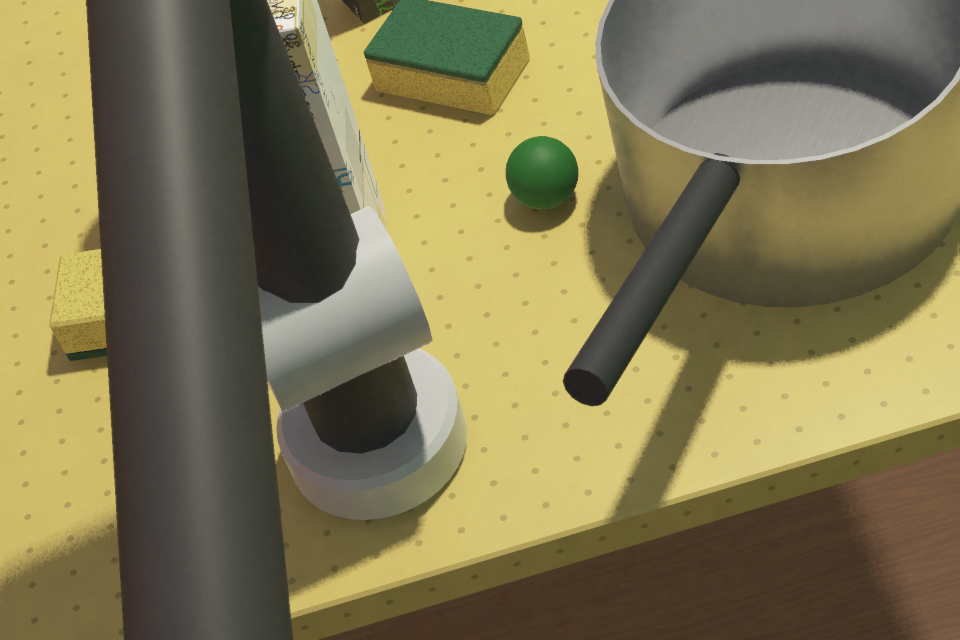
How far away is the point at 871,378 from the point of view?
3.067 feet

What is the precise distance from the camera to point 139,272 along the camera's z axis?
2.092ft

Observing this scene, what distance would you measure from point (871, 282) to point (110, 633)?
0.443 meters

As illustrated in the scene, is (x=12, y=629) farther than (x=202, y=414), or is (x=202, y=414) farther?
(x=12, y=629)

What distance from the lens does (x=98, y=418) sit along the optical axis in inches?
39.98

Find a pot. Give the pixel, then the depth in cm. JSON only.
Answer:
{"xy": [773, 110], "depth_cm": 106.7}

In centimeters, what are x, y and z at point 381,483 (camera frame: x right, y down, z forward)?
(-5.0, 8.3, 91.0)

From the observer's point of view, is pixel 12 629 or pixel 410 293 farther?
pixel 12 629

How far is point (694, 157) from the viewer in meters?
0.903

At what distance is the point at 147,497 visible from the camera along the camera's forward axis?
60.4cm

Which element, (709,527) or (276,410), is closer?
(276,410)

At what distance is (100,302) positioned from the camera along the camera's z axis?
3.365 ft

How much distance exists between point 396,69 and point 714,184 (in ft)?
0.998

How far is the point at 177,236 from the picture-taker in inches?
25.24

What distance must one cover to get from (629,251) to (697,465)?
0.509ft

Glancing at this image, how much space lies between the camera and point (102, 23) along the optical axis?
0.689 meters

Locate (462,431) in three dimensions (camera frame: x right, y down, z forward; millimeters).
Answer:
(-9, 59, 943)

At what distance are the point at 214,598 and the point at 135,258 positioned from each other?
13.1 centimetres
